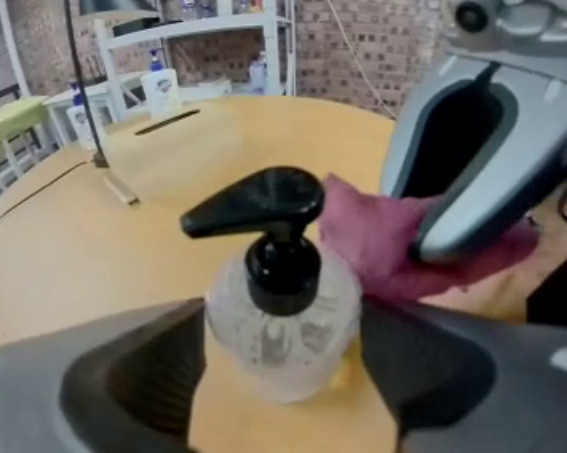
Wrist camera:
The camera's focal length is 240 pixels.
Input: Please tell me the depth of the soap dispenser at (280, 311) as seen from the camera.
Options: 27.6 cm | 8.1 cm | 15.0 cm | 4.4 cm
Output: 8.1 cm
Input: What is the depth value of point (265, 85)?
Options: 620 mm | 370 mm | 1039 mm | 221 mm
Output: 1039 mm
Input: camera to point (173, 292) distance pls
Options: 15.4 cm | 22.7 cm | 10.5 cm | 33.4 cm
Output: 22.7 cm
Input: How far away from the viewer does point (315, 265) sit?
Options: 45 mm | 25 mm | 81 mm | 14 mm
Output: 81 mm
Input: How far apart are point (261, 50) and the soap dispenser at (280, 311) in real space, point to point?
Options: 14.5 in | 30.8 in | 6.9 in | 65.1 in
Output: 65.1 in
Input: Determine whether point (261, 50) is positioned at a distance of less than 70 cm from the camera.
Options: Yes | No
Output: No
